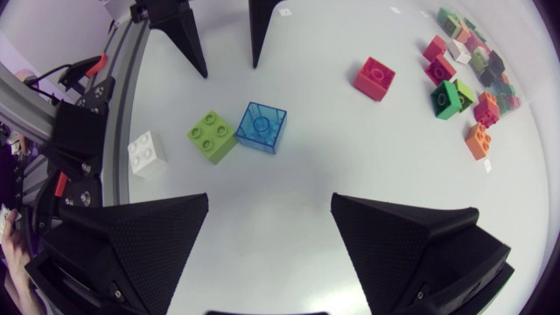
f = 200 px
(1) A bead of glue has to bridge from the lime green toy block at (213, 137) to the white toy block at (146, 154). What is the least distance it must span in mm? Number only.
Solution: 33
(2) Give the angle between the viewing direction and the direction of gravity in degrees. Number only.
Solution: 16
